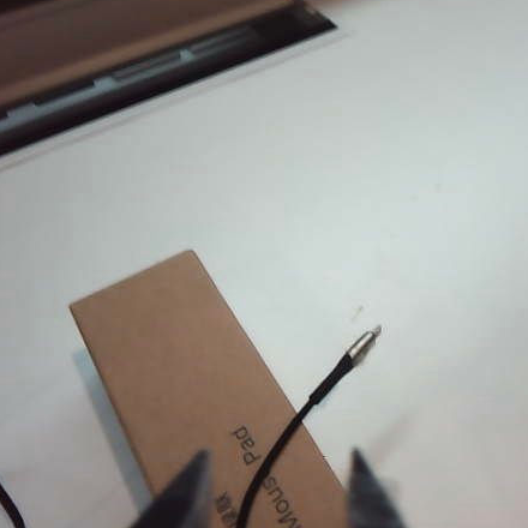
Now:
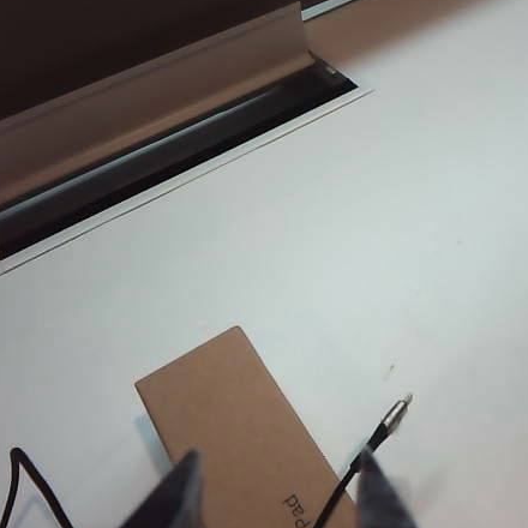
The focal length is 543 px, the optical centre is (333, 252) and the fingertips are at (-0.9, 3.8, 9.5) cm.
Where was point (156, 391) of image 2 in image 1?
[93, 314]
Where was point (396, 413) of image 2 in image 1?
[362, 344]
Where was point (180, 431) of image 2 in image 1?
[118, 356]
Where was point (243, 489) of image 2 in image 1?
[186, 419]
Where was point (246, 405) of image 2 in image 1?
[196, 331]
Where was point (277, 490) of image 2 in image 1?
[226, 421]
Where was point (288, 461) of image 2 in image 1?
[240, 391]
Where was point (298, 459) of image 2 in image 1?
[250, 388]
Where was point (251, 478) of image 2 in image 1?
[196, 408]
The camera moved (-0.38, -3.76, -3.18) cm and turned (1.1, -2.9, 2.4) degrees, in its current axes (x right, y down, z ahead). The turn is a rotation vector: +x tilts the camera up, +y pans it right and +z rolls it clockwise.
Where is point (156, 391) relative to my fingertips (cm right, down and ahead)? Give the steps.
In image 1: (93, 314)
Lens distortion: small
Without the rotation = (93, 314) rotated by (-1.1, 2.9, -2.4) degrees = (128, 332)
Shift in y = 332 - 391 = -59 px
Pixels from centre = 332 - 252 = 80 px
Depth = (focal length * move down - pixels from centre * move ahead) / shift = (543 * (-3.76) - 80 * (-3.18)) / (-59) = (-2041.68 - (-254.4)) / (-59) = -1787.28 / (-59) = 30.3 cm
Right of the camera = (x - centre x) * depth / focal length = (156 - 333) * 30.3 / 543 = -9.9 cm
Down from the camera = (y - centre y) * depth / focal length = (391 - 252) * 30.3 / 543 = 7.8 cm
Offset = (right, down, depth) - fingertips = (-9.9, 7.8, 30.3) - (-0.9, 3.8, 9.5) = (-9.0, 4.0, 20.8) cm
If I closed now, would that point be between the fingertips? no
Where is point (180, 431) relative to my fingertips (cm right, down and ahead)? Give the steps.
In image 1: (118, 356)
Lens distortion: small
Without the rotation = (118, 356) rotated by (-1.1, 2.9, -2.4) degrees = (153, 373)
Shift in y = 373 - 431 = -58 px
Pixels from centre = 373 - 252 = 121 px
Depth = (focal length * move down - pixels from centre * move ahead) / shift = (543 * (-3.76) - 121 * (-3.18)) / (-58) = (-2041.68 - (-384.78)) / (-58) = -1656.9 / (-58) = 28.6 cm
Right of the camera = (x - centre x) * depth / focal length = (180 - 333) * 28.6 / 543 = -8.1 cm
Down from the camera = (y - centre y) * depth / focal length = (431 - 252) * 28.6 / 543 = 9.4 cm
Offset = (right, down, depth) - fingertips = (-8.1, 9.4, 28.6) - (-0.9, 3.8, 9.5) = (-7.2, 5.6, 19.1) cm
If I closed now, would that point be between the fingertips? no
